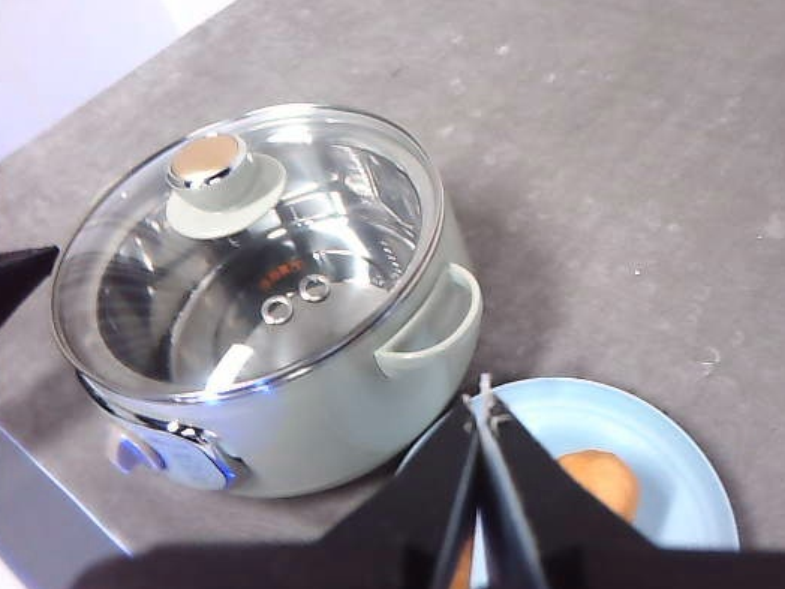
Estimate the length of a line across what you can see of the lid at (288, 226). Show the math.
Real size ~ 23.5 cm
Endpoints: (70, 359), (420, 146)
Size in the image = sqrt((420 - 70)**2 + (359 - 146)**2) = 410 px
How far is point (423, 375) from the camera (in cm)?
39.0
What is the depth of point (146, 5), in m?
1.441
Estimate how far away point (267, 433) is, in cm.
35.9
